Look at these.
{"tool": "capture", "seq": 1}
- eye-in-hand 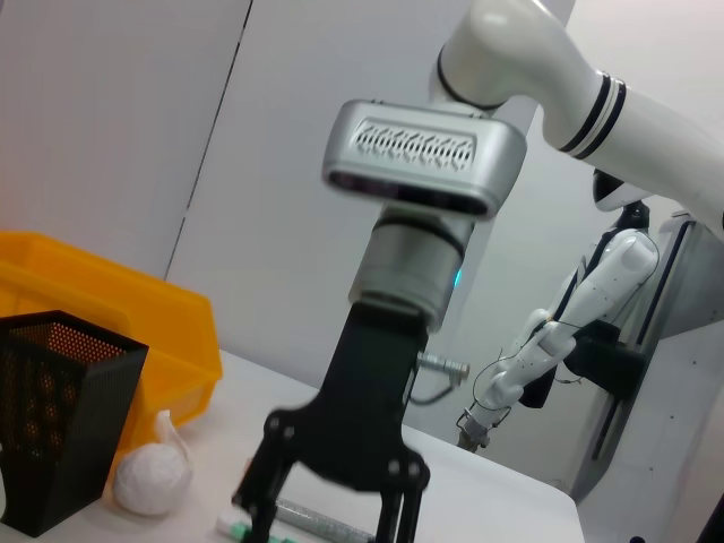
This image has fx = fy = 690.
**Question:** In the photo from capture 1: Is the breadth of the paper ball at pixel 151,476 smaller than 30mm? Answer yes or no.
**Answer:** No

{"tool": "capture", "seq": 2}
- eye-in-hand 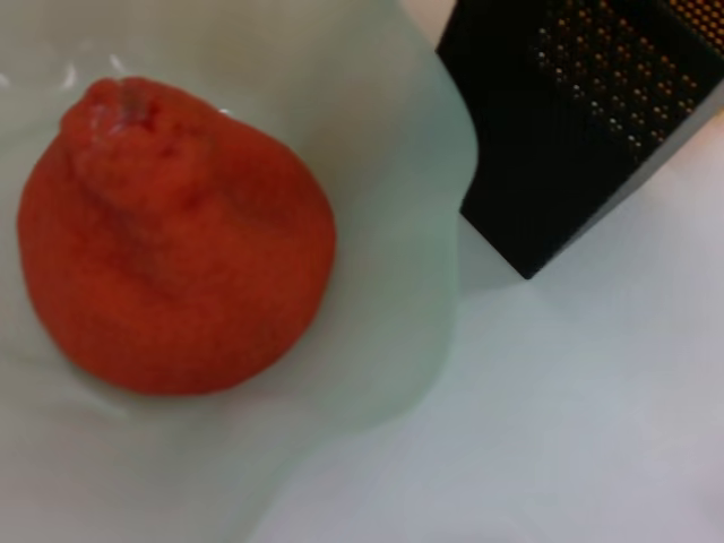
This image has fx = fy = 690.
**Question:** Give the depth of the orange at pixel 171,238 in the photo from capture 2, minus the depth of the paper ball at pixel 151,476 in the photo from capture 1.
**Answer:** -304mm

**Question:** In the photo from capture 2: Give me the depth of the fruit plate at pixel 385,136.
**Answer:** 211mm

